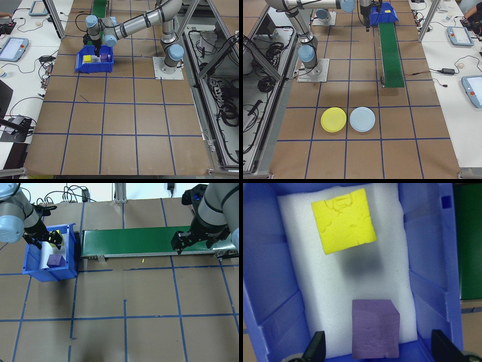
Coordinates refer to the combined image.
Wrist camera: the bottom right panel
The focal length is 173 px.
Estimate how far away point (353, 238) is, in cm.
19.0
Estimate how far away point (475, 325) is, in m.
0.32
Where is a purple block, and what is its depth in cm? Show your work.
Pixel: (375, 328)
Opposite edges: (352, 329), (399, 329)
Size in the image = 399 - 352 = 47 px
Actual size ~ 6.0 cm
Distance from the camera = focal length * actual size / size in the image = 173 * 6.0 / 47 = 22.1 cm
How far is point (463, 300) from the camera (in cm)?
23.2
